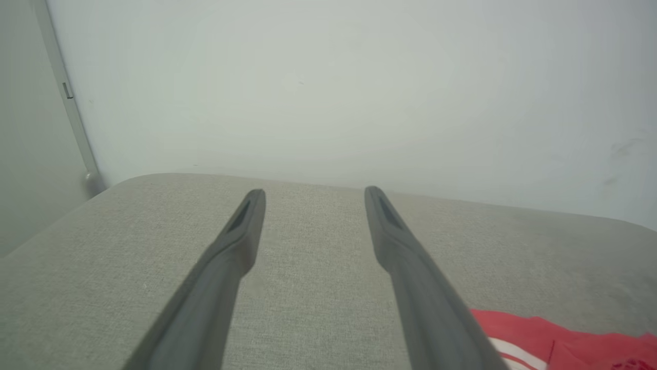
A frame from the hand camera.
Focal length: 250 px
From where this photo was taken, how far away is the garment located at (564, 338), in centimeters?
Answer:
21.6 centimeters
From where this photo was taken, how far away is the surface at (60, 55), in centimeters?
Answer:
54.7 centimeters
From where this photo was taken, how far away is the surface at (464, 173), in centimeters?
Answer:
64.7 centimeters
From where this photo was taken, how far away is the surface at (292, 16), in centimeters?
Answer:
50.6 centimeters
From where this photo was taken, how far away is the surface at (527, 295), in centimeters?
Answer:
27.7 centimeters
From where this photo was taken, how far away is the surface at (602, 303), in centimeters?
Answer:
27.3 centimeters
